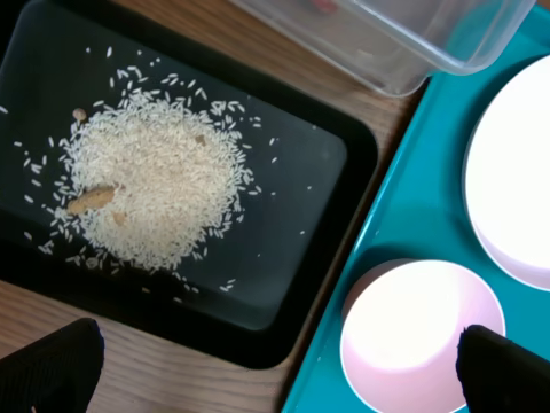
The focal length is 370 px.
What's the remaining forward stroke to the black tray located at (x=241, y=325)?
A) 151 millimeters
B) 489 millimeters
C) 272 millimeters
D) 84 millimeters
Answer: A
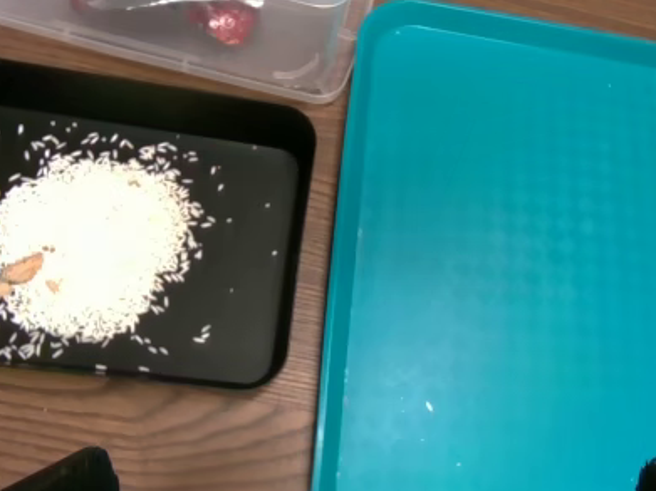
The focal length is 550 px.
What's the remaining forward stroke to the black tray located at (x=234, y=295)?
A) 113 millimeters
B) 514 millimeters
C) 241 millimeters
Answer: C
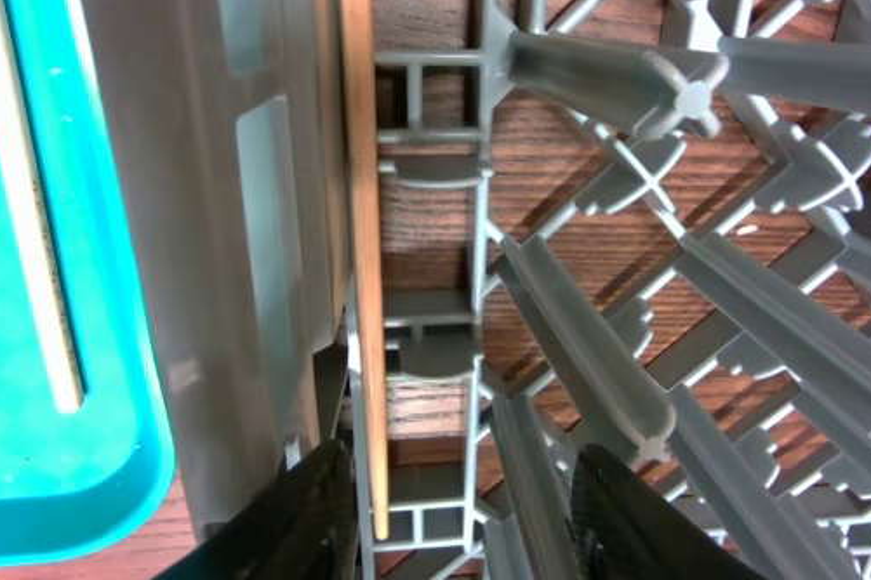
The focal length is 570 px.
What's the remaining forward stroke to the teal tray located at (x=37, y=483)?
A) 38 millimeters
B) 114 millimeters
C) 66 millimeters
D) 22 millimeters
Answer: C
